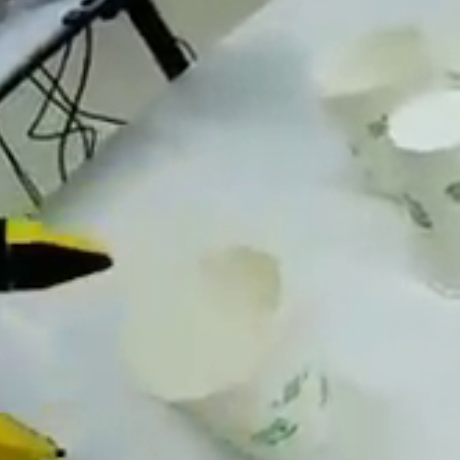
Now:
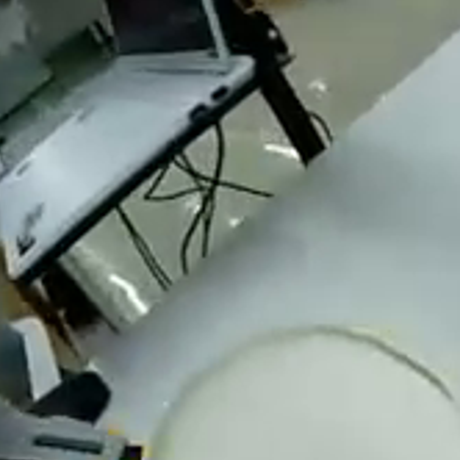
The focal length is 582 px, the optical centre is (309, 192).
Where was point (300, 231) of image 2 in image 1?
[164, 124]
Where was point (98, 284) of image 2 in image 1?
out of view
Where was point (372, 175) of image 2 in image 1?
[231, 77]
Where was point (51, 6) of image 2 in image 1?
out of view
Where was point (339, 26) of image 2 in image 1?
out of view
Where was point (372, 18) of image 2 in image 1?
out of view
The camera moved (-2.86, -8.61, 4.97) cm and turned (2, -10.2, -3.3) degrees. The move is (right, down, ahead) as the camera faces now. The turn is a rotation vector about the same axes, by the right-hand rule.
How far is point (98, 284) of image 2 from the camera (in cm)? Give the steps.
In image 1: out of view, so can't triangulate
Estimated depth ≈ 198.4 cm
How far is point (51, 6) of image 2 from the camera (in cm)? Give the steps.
In image 1: out of view, so can't triangulate
Estimated depth ≈ 487.6 cm
